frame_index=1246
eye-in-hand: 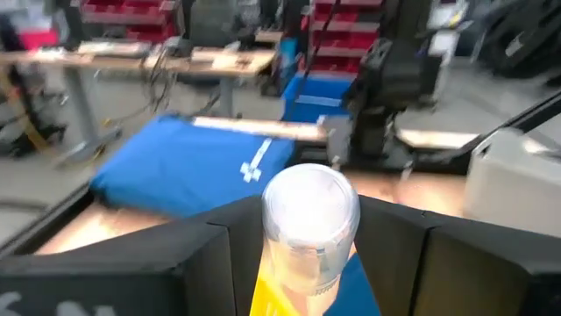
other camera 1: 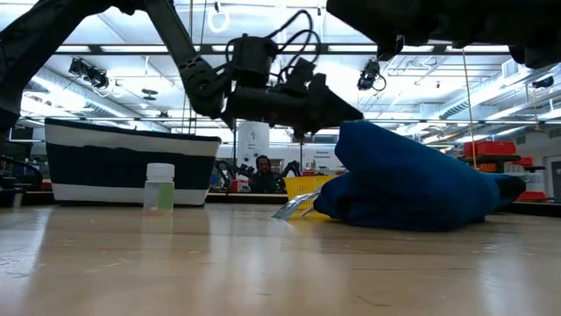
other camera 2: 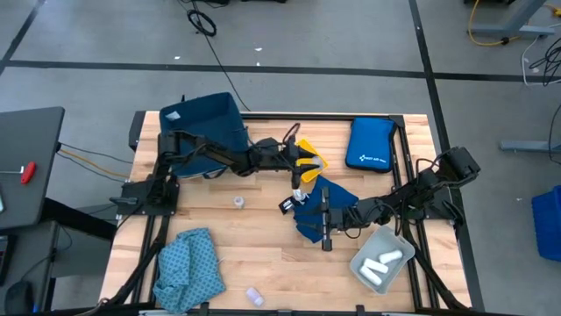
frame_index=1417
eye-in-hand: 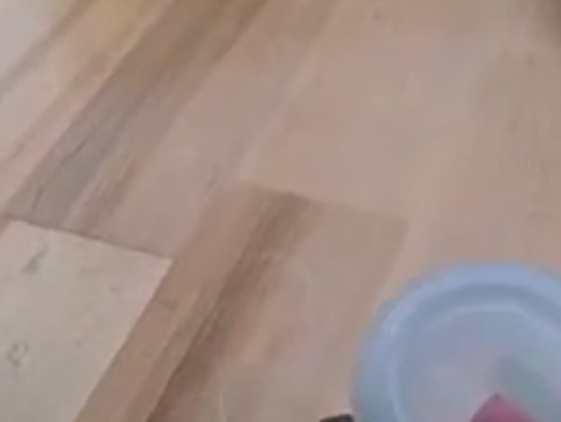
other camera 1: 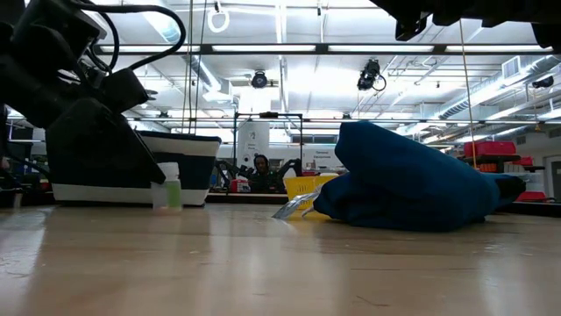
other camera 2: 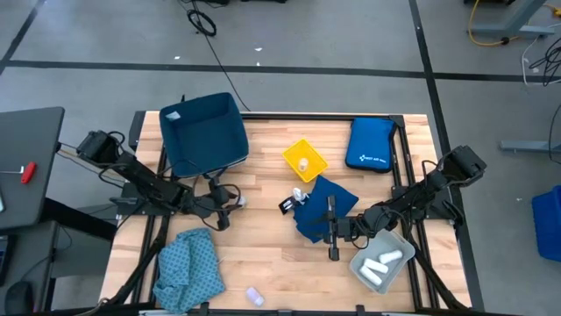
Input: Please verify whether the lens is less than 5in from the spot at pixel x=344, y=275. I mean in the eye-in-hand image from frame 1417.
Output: No.
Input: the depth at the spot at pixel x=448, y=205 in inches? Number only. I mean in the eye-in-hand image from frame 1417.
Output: 7.4
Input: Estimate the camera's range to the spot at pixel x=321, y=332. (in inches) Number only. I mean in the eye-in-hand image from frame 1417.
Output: 6.6
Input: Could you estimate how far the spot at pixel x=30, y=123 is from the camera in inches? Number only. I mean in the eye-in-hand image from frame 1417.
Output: 8.9
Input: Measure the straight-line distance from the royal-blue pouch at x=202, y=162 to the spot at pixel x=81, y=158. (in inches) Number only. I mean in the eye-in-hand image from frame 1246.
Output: 90.4
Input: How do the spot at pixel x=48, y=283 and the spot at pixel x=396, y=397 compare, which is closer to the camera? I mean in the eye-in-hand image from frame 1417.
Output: spot at pixel x=396, y=397
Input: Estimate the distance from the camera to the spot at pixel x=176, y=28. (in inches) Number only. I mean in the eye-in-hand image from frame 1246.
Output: 146.3
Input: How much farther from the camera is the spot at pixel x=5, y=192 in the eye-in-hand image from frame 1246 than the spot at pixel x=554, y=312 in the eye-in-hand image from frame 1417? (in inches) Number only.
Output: 64.5
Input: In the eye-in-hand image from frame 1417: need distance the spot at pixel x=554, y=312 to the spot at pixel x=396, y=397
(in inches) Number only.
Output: 0.8
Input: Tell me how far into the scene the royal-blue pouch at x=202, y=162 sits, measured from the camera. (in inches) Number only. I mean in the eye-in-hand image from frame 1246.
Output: 12.7
